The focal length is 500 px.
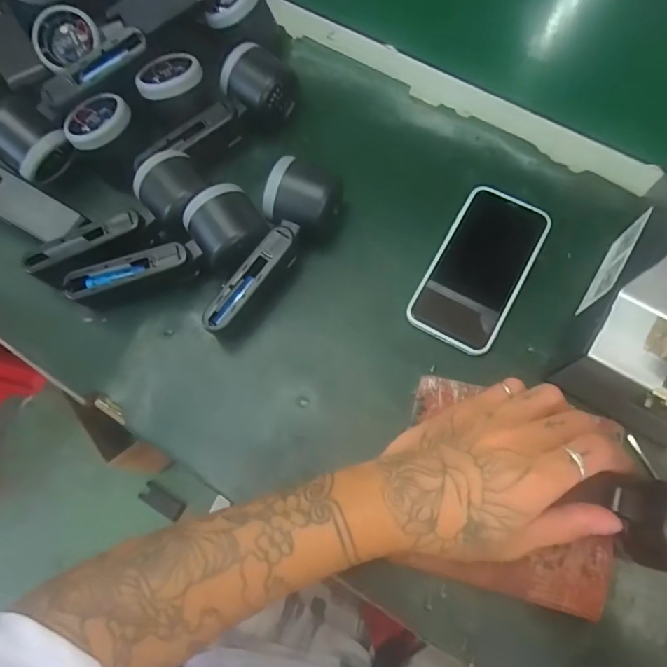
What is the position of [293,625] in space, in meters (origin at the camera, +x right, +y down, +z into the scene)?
(-0.040, 0.293, 0.500)

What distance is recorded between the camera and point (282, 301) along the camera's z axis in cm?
43.2

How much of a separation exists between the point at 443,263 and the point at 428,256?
14mm

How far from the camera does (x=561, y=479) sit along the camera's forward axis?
0.914ft

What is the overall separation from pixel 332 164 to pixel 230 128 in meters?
0.100

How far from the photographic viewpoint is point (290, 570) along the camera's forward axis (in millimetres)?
297

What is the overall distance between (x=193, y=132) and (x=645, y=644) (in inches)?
20.83

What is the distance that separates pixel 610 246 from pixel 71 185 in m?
0.487

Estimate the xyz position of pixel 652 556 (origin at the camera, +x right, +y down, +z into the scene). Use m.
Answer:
(0.205, 0.143, 0.320)

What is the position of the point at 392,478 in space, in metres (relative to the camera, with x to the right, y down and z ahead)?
(0.036, 0.089, 0.306)

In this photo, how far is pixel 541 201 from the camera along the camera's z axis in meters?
0.443

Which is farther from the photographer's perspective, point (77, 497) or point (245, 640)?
point (77, 497)

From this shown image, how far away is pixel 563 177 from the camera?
0.448 m

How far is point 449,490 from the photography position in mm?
289

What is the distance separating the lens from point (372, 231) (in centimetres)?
43.8

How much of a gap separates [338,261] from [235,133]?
16.0cm

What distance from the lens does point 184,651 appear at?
0.296m

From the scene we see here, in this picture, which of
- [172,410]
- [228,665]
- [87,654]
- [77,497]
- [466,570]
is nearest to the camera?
[87,654]

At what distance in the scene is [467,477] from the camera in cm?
28.5

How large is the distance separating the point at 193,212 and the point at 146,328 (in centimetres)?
11.0

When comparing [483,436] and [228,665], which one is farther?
[228,665]

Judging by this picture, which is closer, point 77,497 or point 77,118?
point 77,118

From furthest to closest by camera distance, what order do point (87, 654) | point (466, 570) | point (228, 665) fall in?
point (228, 665)
point (466, 570)
point (87, 654)
